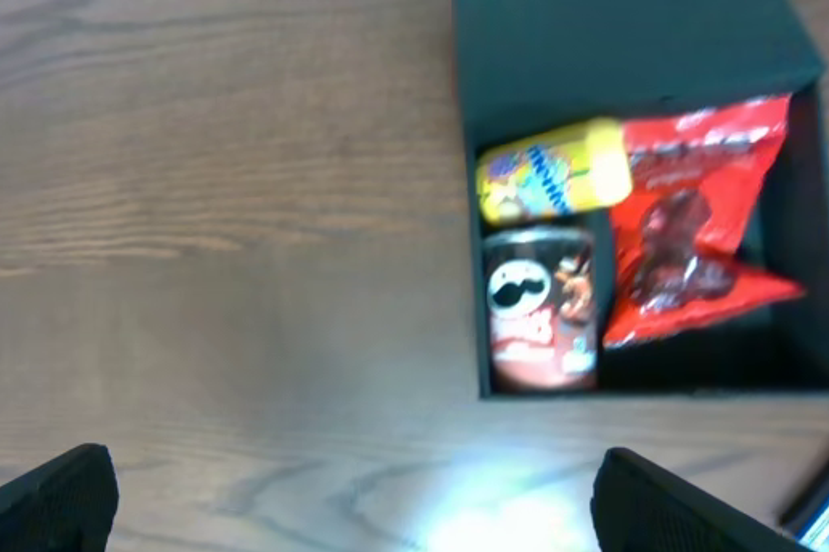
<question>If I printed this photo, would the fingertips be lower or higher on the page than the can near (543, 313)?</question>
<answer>Lower.</answer>
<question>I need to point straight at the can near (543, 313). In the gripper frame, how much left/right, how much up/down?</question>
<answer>12.1 cm right and 8.4 cm down.</answer>
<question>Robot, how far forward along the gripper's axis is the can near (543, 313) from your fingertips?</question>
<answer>Roughly 21.4 cm.</answer>
